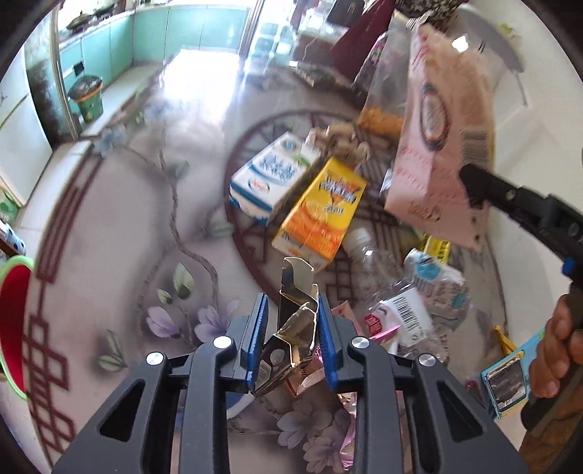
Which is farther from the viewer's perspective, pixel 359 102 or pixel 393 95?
pixel 359 102

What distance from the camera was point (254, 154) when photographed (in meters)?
0.276

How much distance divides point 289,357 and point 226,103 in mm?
377

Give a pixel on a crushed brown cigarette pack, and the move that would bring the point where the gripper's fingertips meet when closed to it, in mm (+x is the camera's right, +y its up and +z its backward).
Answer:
(293, 321), offset (1, -3, 23)

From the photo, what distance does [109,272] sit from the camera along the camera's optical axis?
16.3 centimetres

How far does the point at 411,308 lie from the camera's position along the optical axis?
0.185 m

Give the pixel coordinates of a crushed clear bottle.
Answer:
(394, 288)

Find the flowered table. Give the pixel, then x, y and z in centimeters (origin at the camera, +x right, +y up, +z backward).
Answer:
(109,226), at (-19.3, 2.0, -17.9)

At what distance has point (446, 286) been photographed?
18.8 centimetres

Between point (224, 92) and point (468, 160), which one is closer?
point (468, 160)

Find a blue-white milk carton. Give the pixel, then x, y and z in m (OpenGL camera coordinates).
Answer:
(273, 179), at (-0.018, 0.066, -0.218)

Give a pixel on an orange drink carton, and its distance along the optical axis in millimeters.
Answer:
[321,215], 219 millimeters

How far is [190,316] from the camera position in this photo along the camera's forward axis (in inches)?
6.95

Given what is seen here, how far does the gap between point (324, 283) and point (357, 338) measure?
0.151 meters

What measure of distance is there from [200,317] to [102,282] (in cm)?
10.9

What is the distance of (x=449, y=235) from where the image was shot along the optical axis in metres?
0.121

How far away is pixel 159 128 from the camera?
24.8 centimetres

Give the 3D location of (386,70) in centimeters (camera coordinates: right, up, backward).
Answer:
(18.0, 33.3, -30.2)

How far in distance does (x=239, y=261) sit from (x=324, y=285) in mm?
90

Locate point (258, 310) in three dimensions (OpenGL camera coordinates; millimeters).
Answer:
(-16, -31, -103)

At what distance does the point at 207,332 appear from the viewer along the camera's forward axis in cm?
17.6

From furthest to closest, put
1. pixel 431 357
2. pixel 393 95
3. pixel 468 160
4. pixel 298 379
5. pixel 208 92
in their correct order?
1. pixel 393 95
2. pixel 208 92
3. pixel 298 379
4. pixel 468 160
5. pixel 431 357
